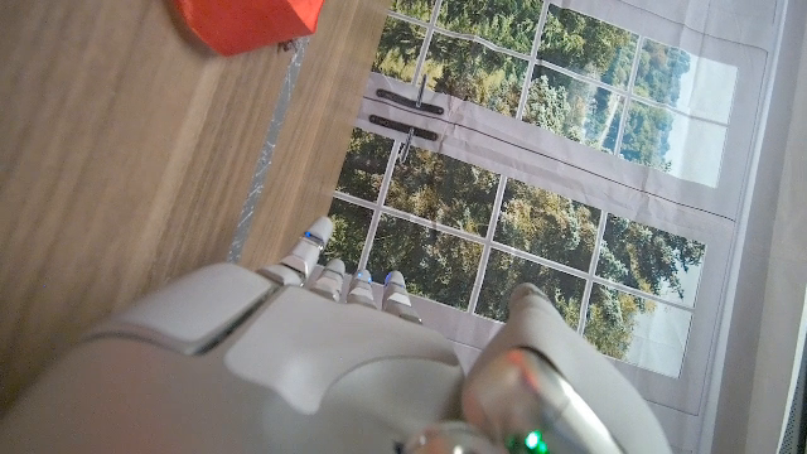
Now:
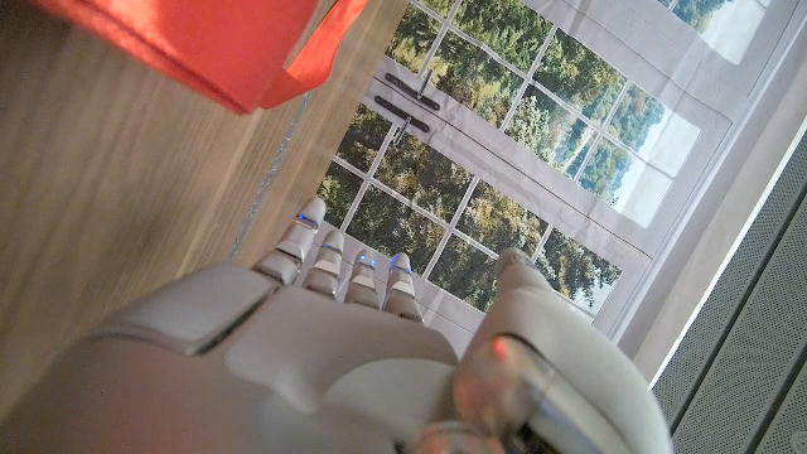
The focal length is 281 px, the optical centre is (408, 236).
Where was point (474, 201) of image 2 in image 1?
[508, 204]
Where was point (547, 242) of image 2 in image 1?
[606, 232]
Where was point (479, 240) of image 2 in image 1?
[525, 248]
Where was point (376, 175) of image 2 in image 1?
[387, 202]
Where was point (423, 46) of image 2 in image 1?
[410, 53]
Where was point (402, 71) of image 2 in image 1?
[394, 83]
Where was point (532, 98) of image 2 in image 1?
[543, 78]
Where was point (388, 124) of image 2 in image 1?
[390, 142]
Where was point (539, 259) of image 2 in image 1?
[602, 254]
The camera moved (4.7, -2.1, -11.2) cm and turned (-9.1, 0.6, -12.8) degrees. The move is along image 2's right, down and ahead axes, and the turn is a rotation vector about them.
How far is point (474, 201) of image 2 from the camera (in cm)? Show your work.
Same point in image 1: (508, 204)
Lens distortion: small
With the camera's turn undone = (508, 204) rotated by (9.1, -0.6, 12.8) degrees = (517, 182)
Parallax in x = 517 - 474 = 43 px
Pixels from centre = 517 - 408 = 109 px
Depth = (focal length * move right - pixels from centre * move ahead) / parallax = (281 * 4.7 - 109 * (-11.2)) / 43 = (1320.7 - (-1220.8)) / 43 = 2541.5 / 43 = 59.1 cm
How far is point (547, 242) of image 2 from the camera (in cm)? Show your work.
Same point in image 1: (606, 232)
Lens distortion: small
With the camera's turn undone = (606, 232) rotated by (9.1, -0.6, 12.8) degrees = (603, 231)
Parallax in x = 603 - 547 = 56 px
Pixels from centre = 603 - 408 = 195 px
Depth = (focal length * move right - pixels from centre * move ahead) / parallax = (281 * 4.7 - 195 * (-11.2)) / 56 = (1320.7 - (-2184)) / 56 = 3504.7 / 56 = 62.6 cm
